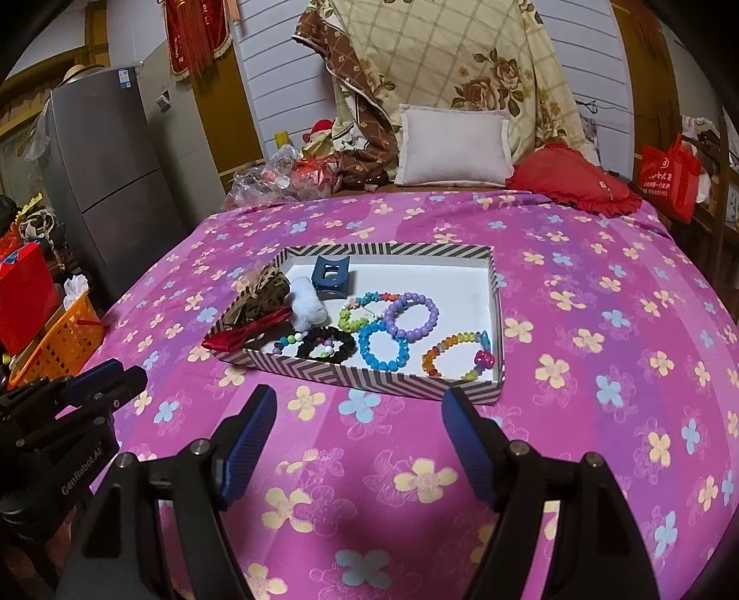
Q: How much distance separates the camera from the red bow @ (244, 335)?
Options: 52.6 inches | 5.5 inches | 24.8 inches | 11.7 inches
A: 11.7 inches
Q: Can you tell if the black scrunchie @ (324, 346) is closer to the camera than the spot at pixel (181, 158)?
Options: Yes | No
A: Yes
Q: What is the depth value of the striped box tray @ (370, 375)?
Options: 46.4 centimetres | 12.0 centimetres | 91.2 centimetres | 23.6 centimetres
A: 23.6 centimetres
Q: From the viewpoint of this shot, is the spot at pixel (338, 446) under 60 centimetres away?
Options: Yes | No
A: Yes
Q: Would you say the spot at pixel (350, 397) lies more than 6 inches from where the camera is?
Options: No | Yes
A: Yes
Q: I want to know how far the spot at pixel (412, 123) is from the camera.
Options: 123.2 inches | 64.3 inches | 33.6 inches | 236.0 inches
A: 33.6 inches
